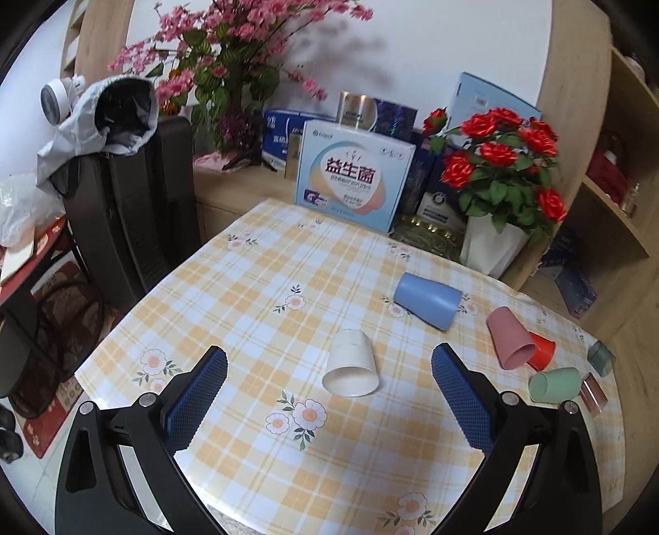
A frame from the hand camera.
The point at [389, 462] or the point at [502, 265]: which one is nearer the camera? the point at [389, 462]
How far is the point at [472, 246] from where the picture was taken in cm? 54.4 cm
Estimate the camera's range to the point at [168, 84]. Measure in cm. 37.9 cm
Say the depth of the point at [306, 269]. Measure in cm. 45.8 cm
